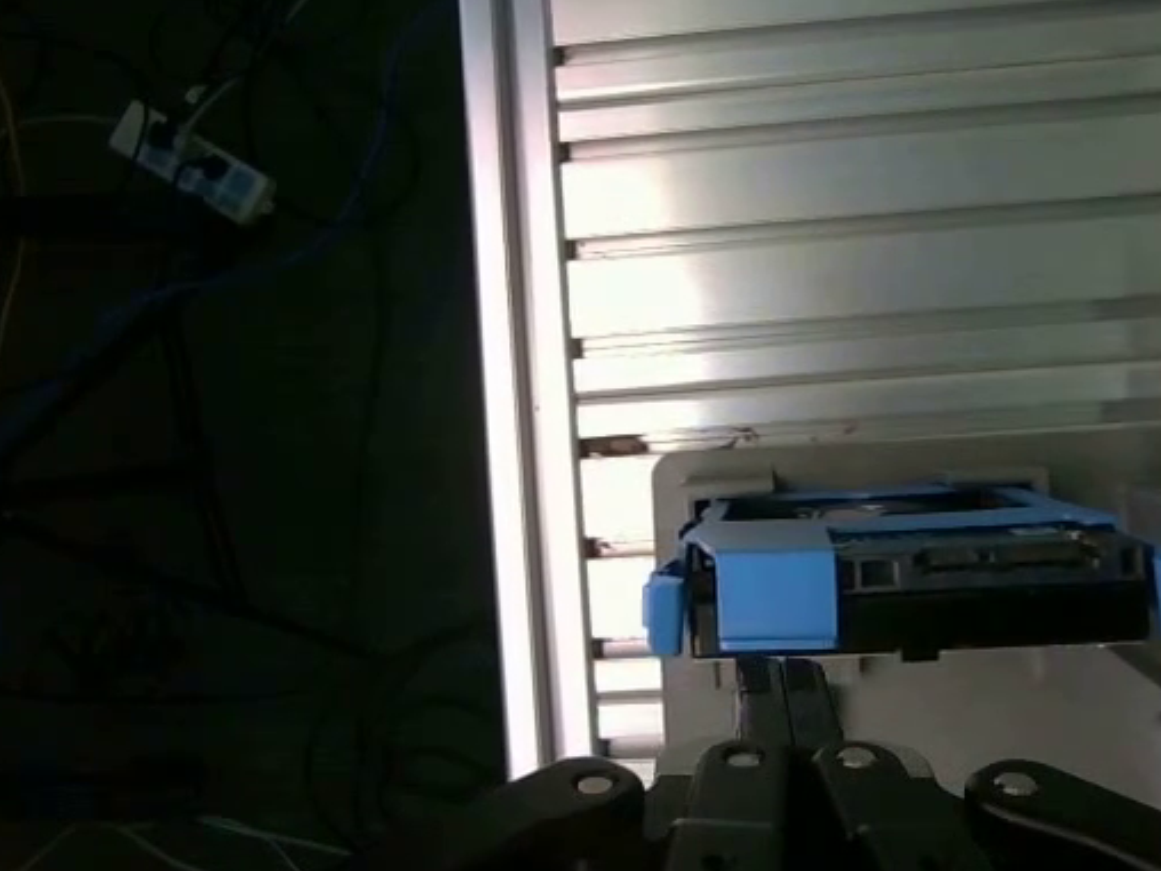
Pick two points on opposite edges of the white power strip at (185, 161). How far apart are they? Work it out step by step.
True size ≈ 24.0 cm
Endpoints: (120, 123), (270, 211)
Size in pixels = √((270 − 120)² + (211 − 123)²) = 174 px
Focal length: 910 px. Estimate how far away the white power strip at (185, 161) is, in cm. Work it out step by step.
Distance from the camera = focal length × true size / size in pixels = 910 × 24.0 / 174 = 125.5 cm
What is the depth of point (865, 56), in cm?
35.9
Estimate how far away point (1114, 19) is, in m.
0.35
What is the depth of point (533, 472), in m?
0.36
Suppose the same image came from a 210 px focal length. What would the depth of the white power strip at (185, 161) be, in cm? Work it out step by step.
Distance from the camera = focal length × true size / size in pixels = 210 × 24.0 / 174 = 29.0 cm
